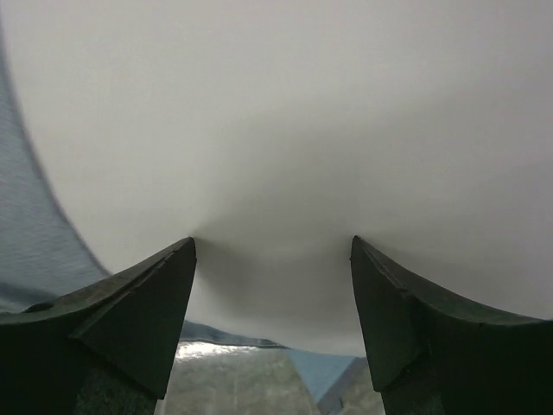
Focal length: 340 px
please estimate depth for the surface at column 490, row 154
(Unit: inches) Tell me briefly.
Looks like 5.2 inches.
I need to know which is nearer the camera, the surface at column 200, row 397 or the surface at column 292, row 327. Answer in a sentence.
The surface at column 292, row 327 is closest.
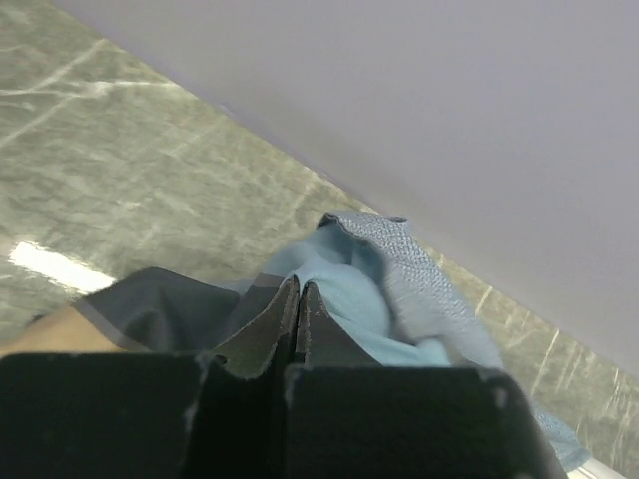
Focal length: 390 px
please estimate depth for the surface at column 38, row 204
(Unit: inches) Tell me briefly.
Looks like 11.9 inches.
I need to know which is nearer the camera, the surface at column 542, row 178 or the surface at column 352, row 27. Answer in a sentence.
The surface at column 352, row 27 is closest.
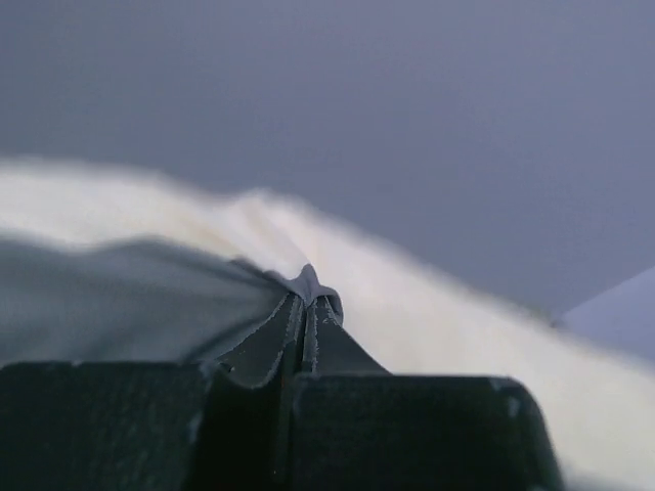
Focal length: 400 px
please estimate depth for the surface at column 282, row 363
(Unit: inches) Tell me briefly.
Looks like 3.1 inches.
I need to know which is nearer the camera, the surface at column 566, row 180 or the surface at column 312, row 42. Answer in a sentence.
The surface at column 312, row 42 is closest.
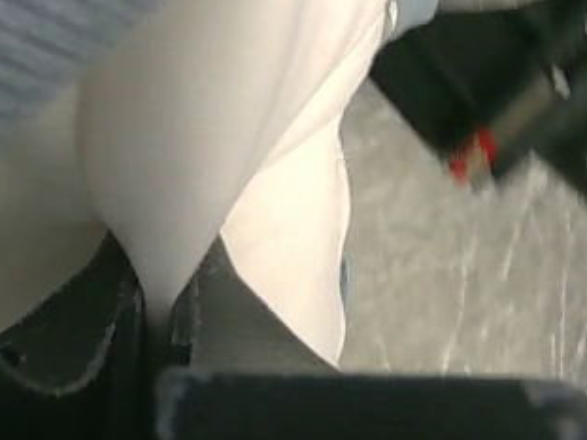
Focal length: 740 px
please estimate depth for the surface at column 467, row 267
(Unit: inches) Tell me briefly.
Looks like 20.8 inches.
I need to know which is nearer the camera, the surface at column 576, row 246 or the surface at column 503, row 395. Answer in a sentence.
The surface at column 503, row 395 is closest.
